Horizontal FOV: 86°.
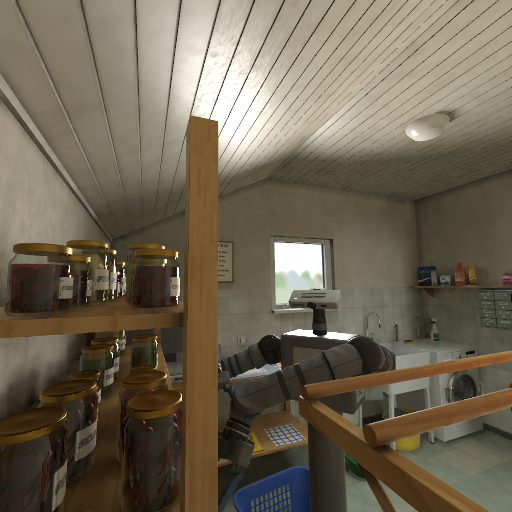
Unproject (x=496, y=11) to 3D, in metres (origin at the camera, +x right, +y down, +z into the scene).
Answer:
(1.010, -1.026, 1.153)

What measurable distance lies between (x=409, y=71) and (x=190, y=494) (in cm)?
193.2

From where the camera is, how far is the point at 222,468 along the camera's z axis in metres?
2.312

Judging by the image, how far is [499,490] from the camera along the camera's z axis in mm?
2025

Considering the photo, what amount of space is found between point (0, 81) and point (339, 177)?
2781 millimetres

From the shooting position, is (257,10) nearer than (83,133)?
Yes

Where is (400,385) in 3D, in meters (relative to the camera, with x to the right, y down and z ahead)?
(1.333, 1.195, 2.534)

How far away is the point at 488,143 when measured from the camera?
223.4 centimetres

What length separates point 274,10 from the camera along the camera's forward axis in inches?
27.50

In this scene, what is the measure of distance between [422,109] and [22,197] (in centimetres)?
215.7

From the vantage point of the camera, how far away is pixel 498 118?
1899 millimetres

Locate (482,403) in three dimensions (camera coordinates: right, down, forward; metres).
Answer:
(0.354, 0.231, 0.429)

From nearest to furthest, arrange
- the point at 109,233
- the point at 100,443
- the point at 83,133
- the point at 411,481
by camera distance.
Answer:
the point at 411,481, the point at 100,443, the point at 83,133, the point at 109,233

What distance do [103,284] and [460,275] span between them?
138.98 inches

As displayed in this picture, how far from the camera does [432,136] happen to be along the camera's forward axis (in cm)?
195.8

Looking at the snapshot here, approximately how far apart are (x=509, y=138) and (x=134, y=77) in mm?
2770

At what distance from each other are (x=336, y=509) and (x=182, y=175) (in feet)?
5.615

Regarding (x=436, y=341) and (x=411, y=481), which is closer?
(x=411, y=481)

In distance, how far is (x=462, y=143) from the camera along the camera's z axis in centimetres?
222.9

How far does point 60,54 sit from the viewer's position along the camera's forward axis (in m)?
0.546

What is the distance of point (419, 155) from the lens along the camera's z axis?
242.6 cm

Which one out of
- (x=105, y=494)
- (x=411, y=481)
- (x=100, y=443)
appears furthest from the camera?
(x=100, y=443)

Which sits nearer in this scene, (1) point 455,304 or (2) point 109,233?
(2) point 109,233
